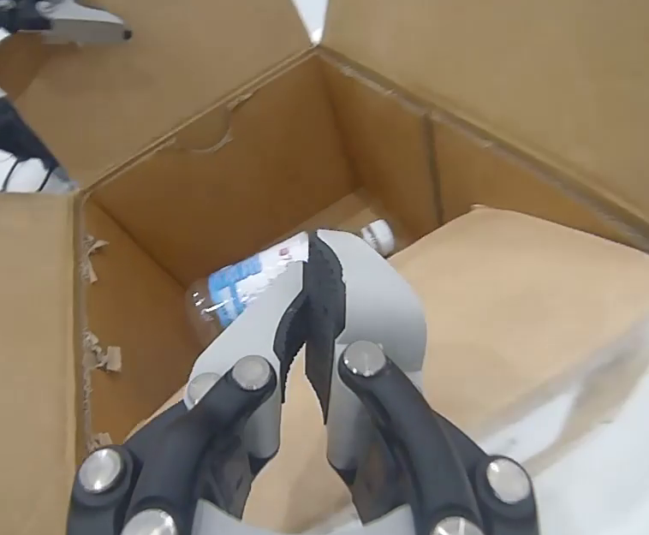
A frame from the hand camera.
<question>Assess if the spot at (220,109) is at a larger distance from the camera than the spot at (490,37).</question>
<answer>Yes.</answer>
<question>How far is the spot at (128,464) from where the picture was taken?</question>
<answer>Approximately 2.8 inches.</answer>
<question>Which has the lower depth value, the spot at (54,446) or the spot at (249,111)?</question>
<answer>The spot at (54,446).</answer>
